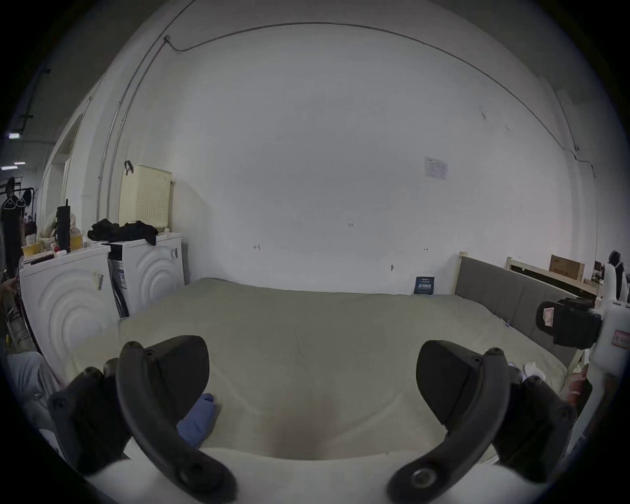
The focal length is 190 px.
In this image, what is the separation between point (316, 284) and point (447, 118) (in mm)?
1814

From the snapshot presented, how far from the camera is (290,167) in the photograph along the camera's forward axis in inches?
46.66

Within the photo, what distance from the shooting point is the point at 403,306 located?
40.13 inches

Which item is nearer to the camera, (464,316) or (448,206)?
(464,316)

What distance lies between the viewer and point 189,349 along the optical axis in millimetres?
67

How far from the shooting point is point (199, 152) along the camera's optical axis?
1.169 metres

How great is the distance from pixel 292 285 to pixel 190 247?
894 mm

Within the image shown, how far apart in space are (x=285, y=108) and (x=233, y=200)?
80.2cm

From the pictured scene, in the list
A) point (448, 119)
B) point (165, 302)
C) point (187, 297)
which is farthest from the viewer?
point (448, 119)

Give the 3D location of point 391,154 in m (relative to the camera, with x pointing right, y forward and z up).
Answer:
(0.546, 1.149, 0.711)

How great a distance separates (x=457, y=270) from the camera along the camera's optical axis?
1.213m

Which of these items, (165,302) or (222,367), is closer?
(222,367)

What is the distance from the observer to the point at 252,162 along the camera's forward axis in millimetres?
1184

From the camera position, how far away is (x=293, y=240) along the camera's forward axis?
1259 millimetres

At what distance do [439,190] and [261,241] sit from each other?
1400mm

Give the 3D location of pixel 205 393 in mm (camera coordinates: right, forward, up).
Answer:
(-295, 346, -380)

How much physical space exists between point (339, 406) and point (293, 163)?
4.306ft

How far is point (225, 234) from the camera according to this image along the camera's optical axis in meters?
1.267

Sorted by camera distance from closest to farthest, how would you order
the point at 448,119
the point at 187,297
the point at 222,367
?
the point at 222,367, the point at 187,297, the point at 448,119

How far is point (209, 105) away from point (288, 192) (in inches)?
44.31

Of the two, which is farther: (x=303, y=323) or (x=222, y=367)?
(x=303, y=323)

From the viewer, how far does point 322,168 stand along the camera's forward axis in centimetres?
118.2

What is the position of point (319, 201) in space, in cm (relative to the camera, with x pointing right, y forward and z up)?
(2.7, 121.7, 34.3)
